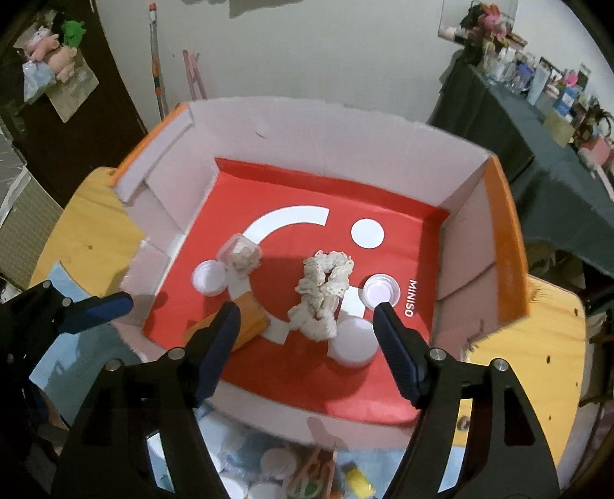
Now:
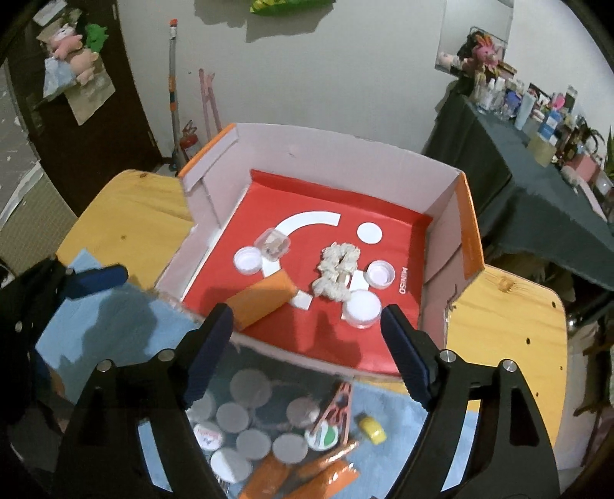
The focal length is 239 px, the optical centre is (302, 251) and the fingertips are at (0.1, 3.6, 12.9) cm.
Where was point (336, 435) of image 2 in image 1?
[318, 488]
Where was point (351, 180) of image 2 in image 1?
[343, 165]
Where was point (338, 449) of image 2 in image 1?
out of view
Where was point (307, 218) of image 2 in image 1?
[286, 215]
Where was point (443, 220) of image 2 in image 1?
[464, 215]
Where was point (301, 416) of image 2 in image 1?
[278, 467]
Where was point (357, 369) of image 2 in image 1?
[344, 420]
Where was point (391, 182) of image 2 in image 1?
[396, 166]
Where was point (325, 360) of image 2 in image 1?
[305, 408]
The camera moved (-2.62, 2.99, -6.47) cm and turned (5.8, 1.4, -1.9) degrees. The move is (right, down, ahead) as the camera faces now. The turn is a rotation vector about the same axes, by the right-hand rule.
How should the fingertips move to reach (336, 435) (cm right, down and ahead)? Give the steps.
In image 1: (318, 488)
Lens distortion: too large to triangulate
Depth: about 16.2 cm
Right of the camera: about 3.0 cm
Down from the camera: about 16.2 cm
Offset = (right, down, depth) - fingertips = (3.0, 16.2, 16.2) - (0.1, 3.6, 12.9) = (2.9, 12.6, 3.3) cm
If I closed now, would that point be between the fingertips? no
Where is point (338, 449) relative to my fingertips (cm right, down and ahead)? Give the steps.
In image 1: out of view, so can't triangulate
Depth: about 15.3 cm
Right of the camera: about 3.1 cm
Down from the camera: about 17.3 cm
Offset = (right, down, depth) - fingertips = (3.1, 17.3, 15.3) - (0.1, 3.6, 12.9) = (3.0, 13.7, 2.4) cm
If I closed now, would that point be between the fingertips? no
